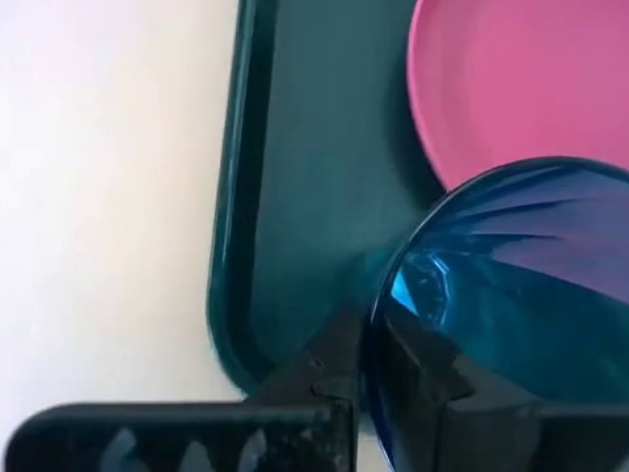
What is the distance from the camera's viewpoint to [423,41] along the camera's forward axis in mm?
262

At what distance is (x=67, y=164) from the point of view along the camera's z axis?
0.28m

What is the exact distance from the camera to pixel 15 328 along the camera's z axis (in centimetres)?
26.7

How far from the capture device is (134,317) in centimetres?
27.0

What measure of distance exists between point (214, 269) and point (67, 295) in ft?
0.33

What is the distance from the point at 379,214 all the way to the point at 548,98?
0.14 metres

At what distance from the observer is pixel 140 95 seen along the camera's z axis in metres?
0.29

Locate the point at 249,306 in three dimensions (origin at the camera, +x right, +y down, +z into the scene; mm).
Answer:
(-40, 43, 264)

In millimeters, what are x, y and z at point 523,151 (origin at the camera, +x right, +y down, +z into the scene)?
(138, -56, 277)

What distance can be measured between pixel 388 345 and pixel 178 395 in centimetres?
22.0

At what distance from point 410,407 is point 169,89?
0.28 metres

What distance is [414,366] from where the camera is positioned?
68 millimetres

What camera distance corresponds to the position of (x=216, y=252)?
255 mm

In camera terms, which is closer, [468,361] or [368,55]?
[468,361]

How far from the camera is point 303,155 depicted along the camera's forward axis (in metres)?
0.28

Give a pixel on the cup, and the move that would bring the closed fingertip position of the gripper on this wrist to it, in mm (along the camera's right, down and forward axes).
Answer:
(422, 380), offset (3, 2, -44)

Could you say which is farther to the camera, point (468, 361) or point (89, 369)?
point (89, 369)
